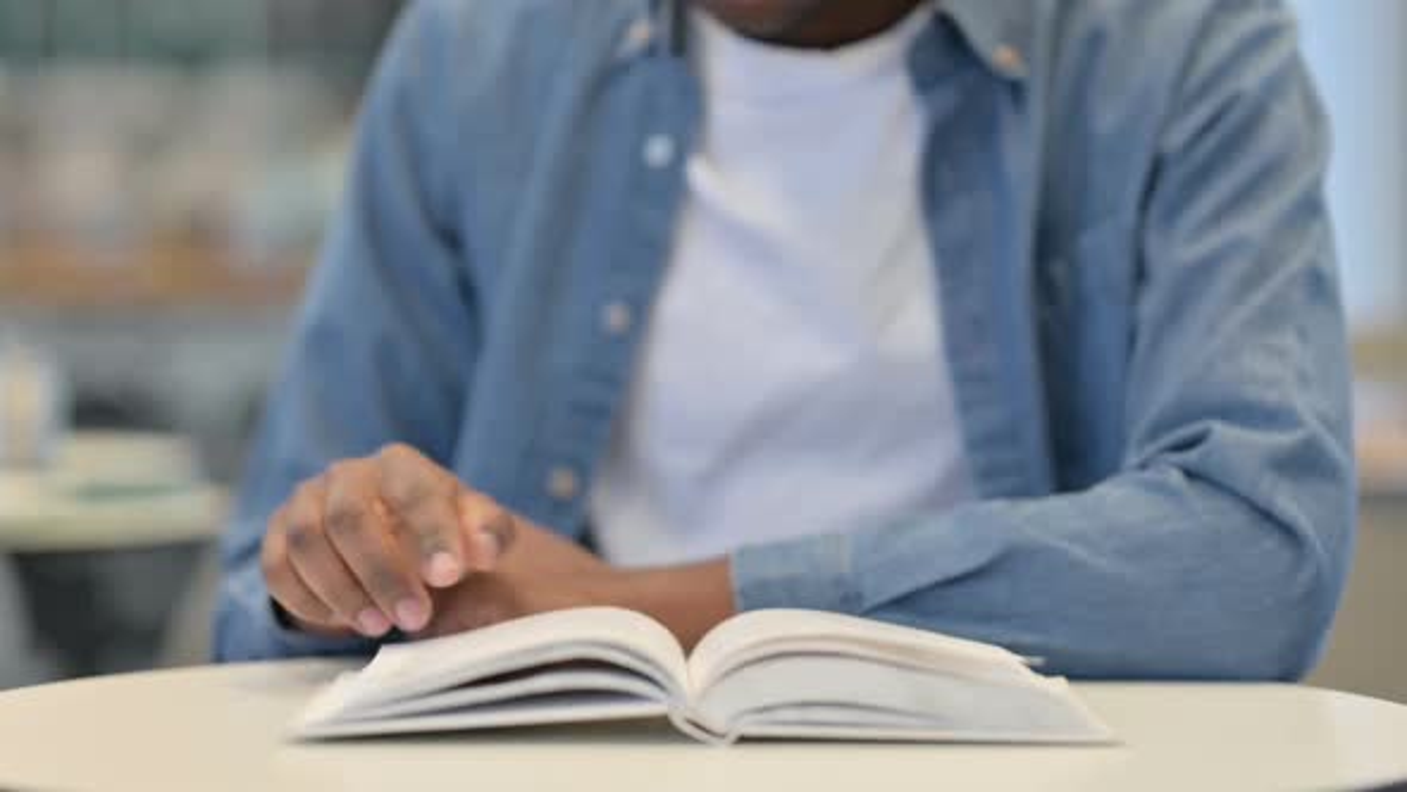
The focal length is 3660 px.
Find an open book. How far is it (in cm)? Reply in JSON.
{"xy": [709, 681], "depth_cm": 130.1}
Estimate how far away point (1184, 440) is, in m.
1.54
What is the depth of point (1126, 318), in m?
1.67
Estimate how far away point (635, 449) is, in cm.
174.1
